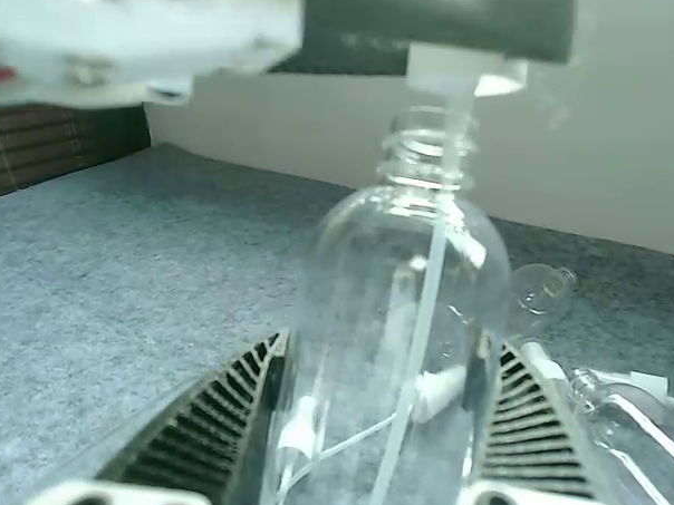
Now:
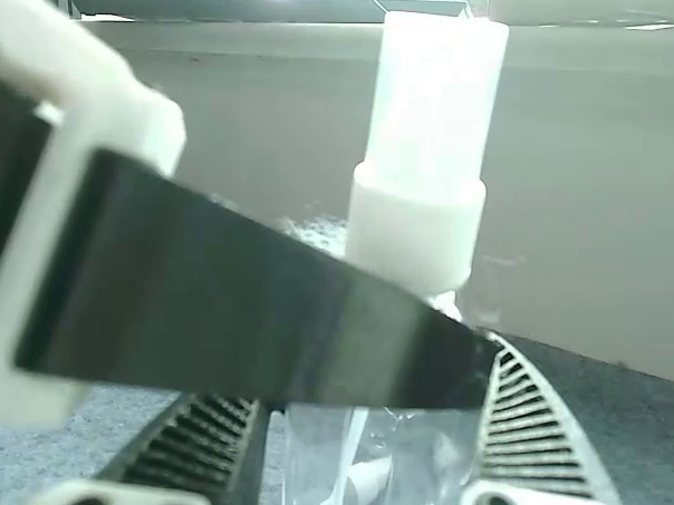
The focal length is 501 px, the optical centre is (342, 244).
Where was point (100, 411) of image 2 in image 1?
[170, 332]
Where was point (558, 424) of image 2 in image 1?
on the gripper
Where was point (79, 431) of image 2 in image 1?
[152, 352]
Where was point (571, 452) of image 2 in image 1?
on the gripper
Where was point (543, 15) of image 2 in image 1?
out of view
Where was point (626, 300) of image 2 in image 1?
out of view
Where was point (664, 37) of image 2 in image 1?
out of view
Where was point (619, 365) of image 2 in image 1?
out of view
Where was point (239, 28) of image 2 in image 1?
out of view
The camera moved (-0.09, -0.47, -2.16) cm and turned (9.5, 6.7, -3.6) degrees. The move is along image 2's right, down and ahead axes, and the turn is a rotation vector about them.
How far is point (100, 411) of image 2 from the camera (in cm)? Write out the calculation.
Same point in image 1: (170, 332)
Lens distortion: small
Without the rotation = (170, 332) rotated by (-9.5, -6.7, 3.6) degrees = (83, 414)
Disparity in x = 83 - 100 = -17 px
Pixels from centre = 83 - 342 = -259 px
Depth = (focal length * move right - pixels from centre * move ahead) / disparity = (501 * (-0.09) - (-259) * (-2.16)) / (-17) = (-45.09 - 559.44) / (-17) = -604.53 / (-17) = 35.6 cm
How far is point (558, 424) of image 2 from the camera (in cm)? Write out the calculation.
Same point in image 1: it moves with the camera, so can't triangulate
Depth ~ 8.9 cm
